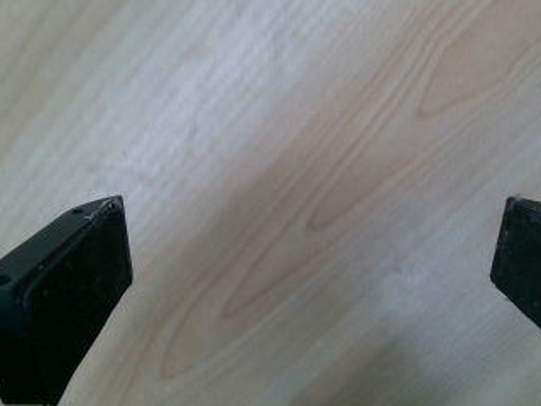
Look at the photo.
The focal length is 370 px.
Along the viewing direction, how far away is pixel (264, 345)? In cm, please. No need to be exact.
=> The camera is 15 cm from pixel (264, 345).
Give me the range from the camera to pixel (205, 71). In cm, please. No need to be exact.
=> Maybe 13 cm.
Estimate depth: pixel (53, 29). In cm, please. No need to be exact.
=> Its depth is about 14 cm.
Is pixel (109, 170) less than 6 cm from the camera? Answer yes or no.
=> no
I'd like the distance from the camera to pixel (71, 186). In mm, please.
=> Depth: 142 mm.
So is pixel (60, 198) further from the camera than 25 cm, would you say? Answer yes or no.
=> no
